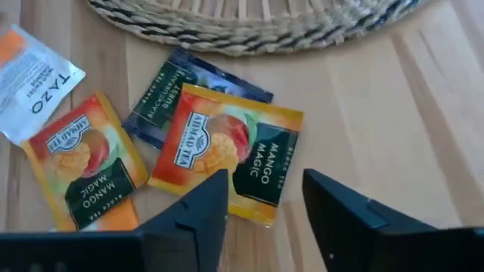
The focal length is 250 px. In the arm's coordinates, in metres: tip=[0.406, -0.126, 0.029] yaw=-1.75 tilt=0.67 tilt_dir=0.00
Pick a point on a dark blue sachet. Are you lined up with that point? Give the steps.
Dark blue sachet: pixel (163, 95)
Going straight down, the gripper lands at: (272, 186)
Error right in the image: about -0.070 m
Error up in the image: about 0.060 m
Image right, in the arm's axes = (cos(yaw), sin(yaw)) = (cos(-1.75), sin(-1.75)) = (-0.178, -0.984)
Image up, in the arm's axes = (-sin(yaw), cos(yaw)) = (0.984, -0.178)
Move = error right * image right + error up * image up = -0.070 * (-0.178, -0.984) + 0.060 * (0.984, -0.178) = (0.071, 0.058) m
Goal = tip + move = (0.406, -0.126) + (0.071, 0.058) = (0.477, -0.068) m
Distance to move = sqrt(0.071^2 + 0.058^2) = 0.092 m
Lined up (within 0.02 m)? 0.092 >= 0.02, so no
